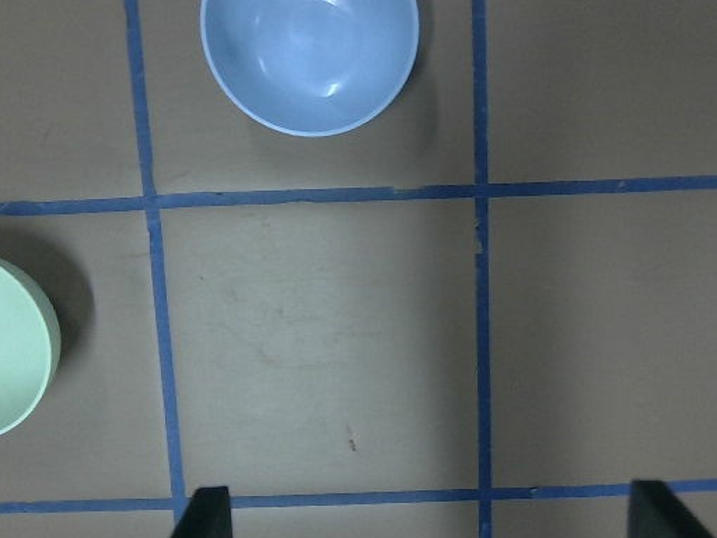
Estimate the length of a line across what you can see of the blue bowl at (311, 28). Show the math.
Real span ≈ 13.6 cm
Edges: (200, 31), (419, 31)
Span in pixels = 419 − 200 = 219 px
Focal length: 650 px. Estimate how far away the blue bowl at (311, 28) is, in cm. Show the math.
Distance from the camera = focal length × real span / span in pixels = 650 × 13.6 / 219 = 40.4 cm
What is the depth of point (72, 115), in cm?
46.6
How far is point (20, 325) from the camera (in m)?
0.485
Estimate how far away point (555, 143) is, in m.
0.471
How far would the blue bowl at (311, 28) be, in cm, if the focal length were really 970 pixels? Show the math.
Distance from the camera = focal length × real span / span in pixels = 970 × 13.6 / 219 = 60.2 cm
